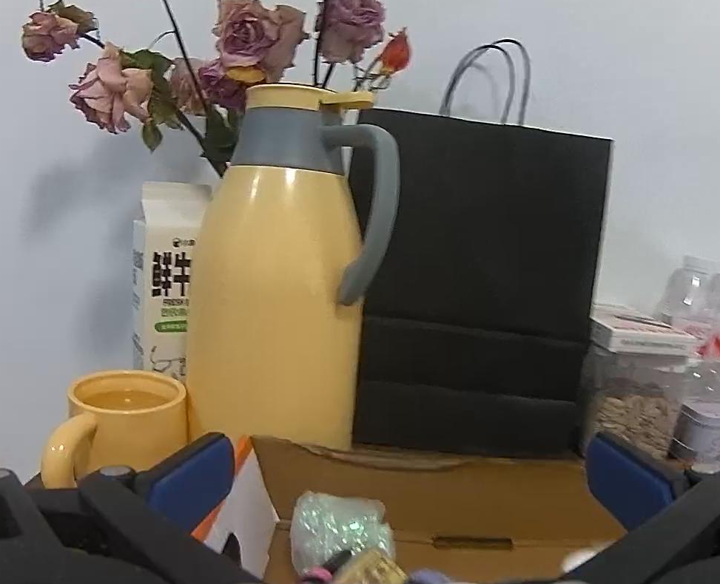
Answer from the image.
**Question:** Compute the depth of the cardboard box at (453, 480) in camera coordinates.
**Answer:** Around 35.5 cm.

**Question:** Figure out the depth difference between the spot at (534, 153) and the closer spot at (596, 579)
**Answer:** Around 44.0 cm.

**Question:** How far into the scene is the spot at (413, 482), counting from the camera?
**Answer:** Around 35.6 cm.

**Question:** What depth does the camera see the yellow jug at (275, 281) at?
**Answer:** Around 38.2 cm.

**Question:** Looking at this photo, what's the depth of the spot at (157, 284)?
**Answer:** Around 47.0 cm.

**Question:** How far away from the viewer does the spot at (670, 84) sit?
**Answer:** Around 57.6 cm.

**Question:** The spot at (546, 508) — depth?
**Answer:** Around 35.7 cm.

**Question:** the depth at the spot at (610, 489)?
**Answer:** Around 11.6 cm.

